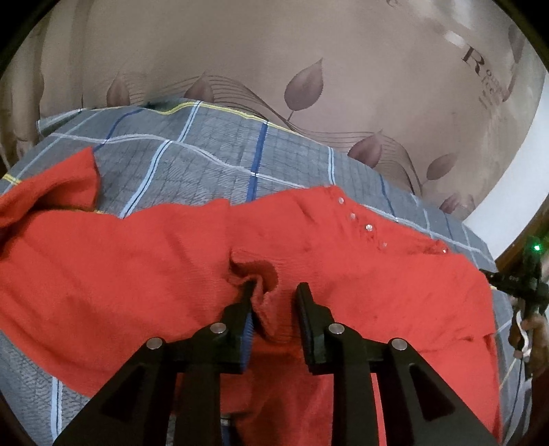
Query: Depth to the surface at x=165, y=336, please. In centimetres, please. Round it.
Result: About 9 centimetres
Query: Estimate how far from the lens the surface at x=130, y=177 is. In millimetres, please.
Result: About 159 millimetres
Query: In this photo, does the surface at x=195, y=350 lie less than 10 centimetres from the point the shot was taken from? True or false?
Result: True
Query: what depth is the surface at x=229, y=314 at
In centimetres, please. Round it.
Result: About 9 centimetres
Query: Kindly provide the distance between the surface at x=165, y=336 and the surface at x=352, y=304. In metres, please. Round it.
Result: About 0.12 metres
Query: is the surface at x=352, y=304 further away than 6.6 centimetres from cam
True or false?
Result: True
